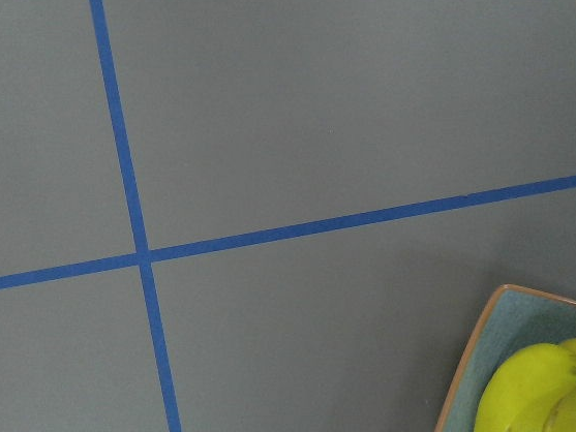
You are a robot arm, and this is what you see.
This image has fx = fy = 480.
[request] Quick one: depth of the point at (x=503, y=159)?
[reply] 40.4 cm
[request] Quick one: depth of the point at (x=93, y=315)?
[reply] 39.1 cm
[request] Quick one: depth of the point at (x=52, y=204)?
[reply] 38.6 cm
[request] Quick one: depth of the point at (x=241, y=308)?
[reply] 39.7 cm
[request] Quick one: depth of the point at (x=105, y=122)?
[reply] 38.7 cm
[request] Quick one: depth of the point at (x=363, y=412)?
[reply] 40.4 cm
